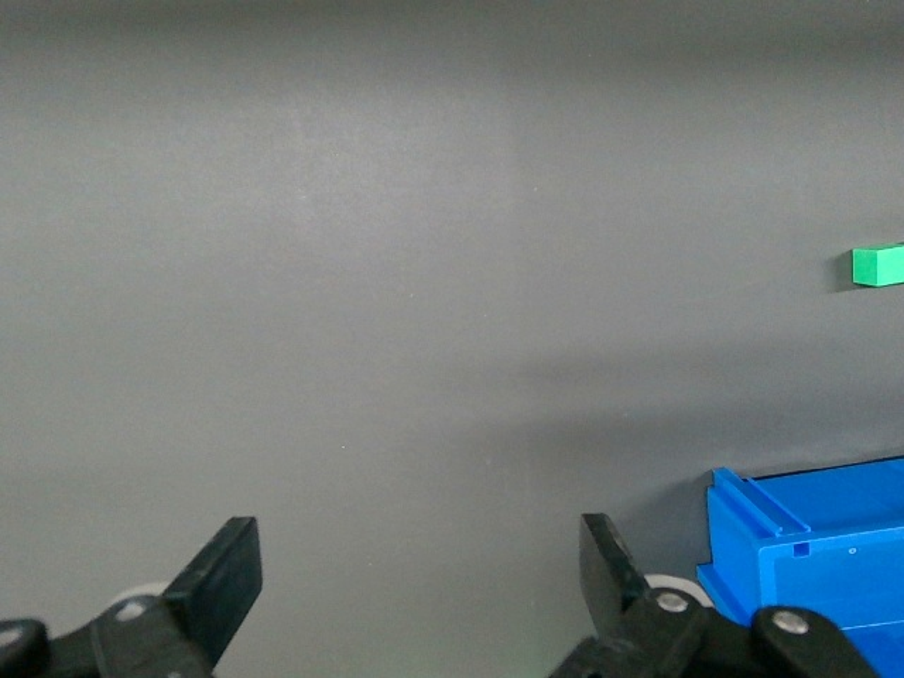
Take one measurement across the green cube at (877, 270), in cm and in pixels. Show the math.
True size ≈ 4.0 cm
Edge pixels: (877, 245), (877, 286)
Size in pixels = 286 - 245 = 41 px
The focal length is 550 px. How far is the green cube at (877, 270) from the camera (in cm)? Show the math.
Distance = focal length × true size / size in pixels = 550 × 4.0 / 41 = 53.7 cm
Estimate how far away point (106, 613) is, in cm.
10.6
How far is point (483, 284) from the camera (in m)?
0.57
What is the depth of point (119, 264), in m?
0.57
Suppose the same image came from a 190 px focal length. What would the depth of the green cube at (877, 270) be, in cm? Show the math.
Distance = focal length × true size / size in pixels = 190 × 4.0 / 41 = 18.5 cm
